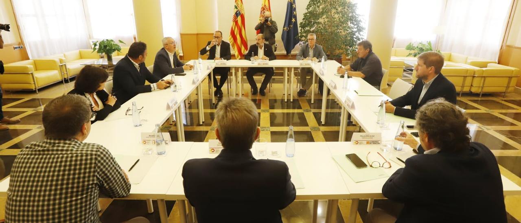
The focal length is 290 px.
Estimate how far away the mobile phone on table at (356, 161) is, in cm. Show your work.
Endpoints: (345, 155), (367, 166)
True size ≈ 15.9 cm
Apparent size = √((367 - 345)² + (166 - 155)²) = 25 px
Distance = focal length · true size / apparent size = 290 · 15.9 / 25 = 184.4 cm
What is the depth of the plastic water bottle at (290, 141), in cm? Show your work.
Endpoints: (290, 125), (290, 157)
True size ≈ 21.0 cm
Apparent size = 157 - 125 = 32 px
Distance = focal length · true size / apparent size = 290 · 21.0 / 32 = 190.3 cm
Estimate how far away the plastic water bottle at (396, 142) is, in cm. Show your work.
Endpoints: (402, 120), (397, 150)
True size ≈ 21.3 cm
Apparent size = √((402 - 397)² + (150 - 120)²) = 30 px
Distance = focal length · true size / apparent size = 290 · 21.3 / 30 = 205.9 cm
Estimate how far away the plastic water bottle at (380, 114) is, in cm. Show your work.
Endpoints: (383, 100), (380, 125)
True size ≈ 21.5 cm
Apparent size = √((383 - 380)² + (125 - 100)²) = 25 px
Distance = focal length · true size / apparent size = 290 · 21.5 / 25 = 249.4 cm
